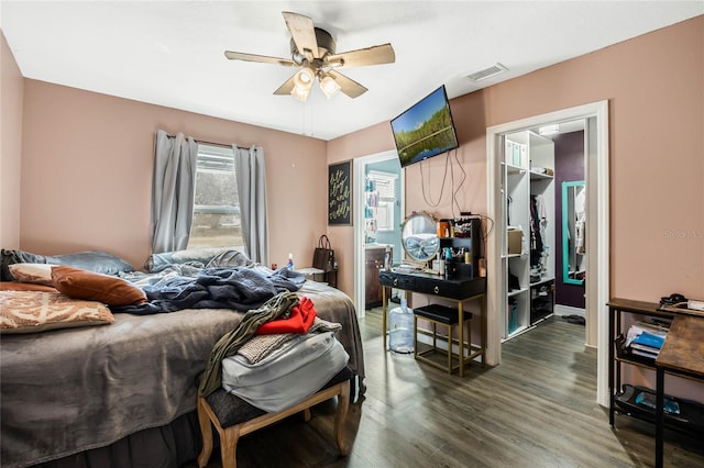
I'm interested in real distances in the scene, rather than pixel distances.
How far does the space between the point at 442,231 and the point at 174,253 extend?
2.73 m

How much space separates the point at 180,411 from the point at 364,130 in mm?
3539

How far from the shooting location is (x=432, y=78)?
2699mm

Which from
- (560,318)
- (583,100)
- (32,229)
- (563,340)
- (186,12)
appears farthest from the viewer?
(560,318)

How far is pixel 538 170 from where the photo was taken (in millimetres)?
4004

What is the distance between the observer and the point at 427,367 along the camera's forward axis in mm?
2793

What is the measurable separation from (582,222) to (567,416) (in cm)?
291

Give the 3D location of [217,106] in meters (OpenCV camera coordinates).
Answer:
(-1.44, -1.37, 3.36)

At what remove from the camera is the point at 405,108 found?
3.38m

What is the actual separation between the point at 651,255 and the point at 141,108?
4.52 meters

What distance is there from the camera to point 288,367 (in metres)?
1.50

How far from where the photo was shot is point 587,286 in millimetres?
3316

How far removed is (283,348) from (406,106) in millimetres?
2774

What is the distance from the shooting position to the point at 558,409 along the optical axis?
7.02 ft

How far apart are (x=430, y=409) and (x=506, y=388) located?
2.35ft

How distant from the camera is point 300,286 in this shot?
249 centimetres

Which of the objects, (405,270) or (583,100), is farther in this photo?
(405,270)

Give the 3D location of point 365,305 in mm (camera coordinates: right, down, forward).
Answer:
(204, 1069, 4672)

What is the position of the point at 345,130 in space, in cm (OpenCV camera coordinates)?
(-8, -139, 421)

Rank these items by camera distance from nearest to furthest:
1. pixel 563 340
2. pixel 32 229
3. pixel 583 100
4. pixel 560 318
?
pixel 583 100, pixel 32 229, pixel 563 340, pixel 560 318

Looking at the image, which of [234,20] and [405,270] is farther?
[405,270]

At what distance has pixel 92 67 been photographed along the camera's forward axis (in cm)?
254
